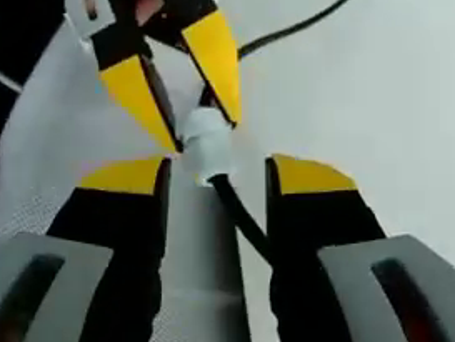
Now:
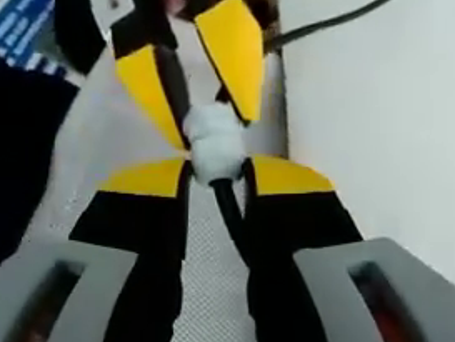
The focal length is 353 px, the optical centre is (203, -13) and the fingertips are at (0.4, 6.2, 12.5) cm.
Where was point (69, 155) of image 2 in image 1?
[14, 158]
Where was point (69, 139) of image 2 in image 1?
[13, 141]
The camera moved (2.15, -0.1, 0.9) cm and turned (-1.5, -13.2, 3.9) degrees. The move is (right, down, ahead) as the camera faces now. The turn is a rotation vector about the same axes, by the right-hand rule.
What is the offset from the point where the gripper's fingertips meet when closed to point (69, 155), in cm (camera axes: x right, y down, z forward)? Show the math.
In image 1: (14, 158)
Lens distortion: too large to triangulate
Depth by eye: about 25.3 cm
Right of the camera: about -11.1 cm
Down from the camera: about 13.9 cm
From the fingertips = (right, down, depth) - fingertips = (-11.1, 13.9, 25.3) - (0.4, 6.2, 12.5) = (-11.5, 7.7, 12.8) cm
Between the fingers? no
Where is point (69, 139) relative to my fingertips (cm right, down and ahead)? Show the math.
In image 1: (13, 141)
Lens distortion: too large to triangulate
Depth by eye: about 26.3 cm
Right of the camera: about -11.3 cm
Down from the camera: about 12.8 cm
From the fingertips = (right, down, depth) - fingertips = (-11.3, 12.8, 26.3) - (0.4, 6.2, 12.5) = (-11.7, 6.6, 13.8) cm
Between the fingers? no
